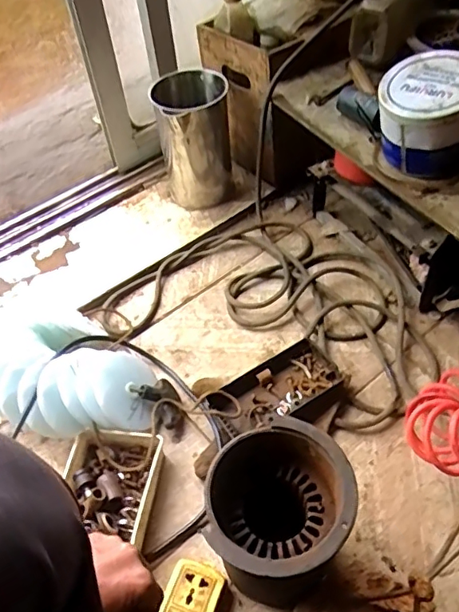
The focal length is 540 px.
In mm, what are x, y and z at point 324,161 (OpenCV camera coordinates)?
(156, -237, 903)

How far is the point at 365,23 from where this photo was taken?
2.829ft

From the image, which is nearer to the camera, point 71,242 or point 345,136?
point 345,136

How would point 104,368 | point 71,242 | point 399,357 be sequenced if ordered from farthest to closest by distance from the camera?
point 71,242 > point 399,357 > point 104,368

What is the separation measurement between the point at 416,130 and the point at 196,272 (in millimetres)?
425

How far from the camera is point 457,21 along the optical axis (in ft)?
2.957

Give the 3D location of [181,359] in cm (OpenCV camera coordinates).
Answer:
(-7.3, 8.2, 82.8)

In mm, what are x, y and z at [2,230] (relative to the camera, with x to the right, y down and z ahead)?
(-420, -140, 1009)

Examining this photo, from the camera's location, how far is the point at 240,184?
107.5 centimetres

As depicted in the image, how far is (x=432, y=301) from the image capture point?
856 mm

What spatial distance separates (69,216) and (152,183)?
6.99 inches

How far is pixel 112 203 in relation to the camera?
106.2 centimetres

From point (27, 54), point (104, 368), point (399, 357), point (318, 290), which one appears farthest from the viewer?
point (27, 54)

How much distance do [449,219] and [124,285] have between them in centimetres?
52.0

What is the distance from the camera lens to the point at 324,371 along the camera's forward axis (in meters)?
0.768

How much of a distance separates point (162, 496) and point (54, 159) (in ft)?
2.500

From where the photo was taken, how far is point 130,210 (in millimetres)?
1053

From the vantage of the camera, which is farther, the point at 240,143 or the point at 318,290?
the point at 240,143

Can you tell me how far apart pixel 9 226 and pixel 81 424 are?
0.482 metres

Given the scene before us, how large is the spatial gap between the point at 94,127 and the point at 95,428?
28.54 inches

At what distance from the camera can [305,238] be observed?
0.985 m

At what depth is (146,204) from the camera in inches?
41.82
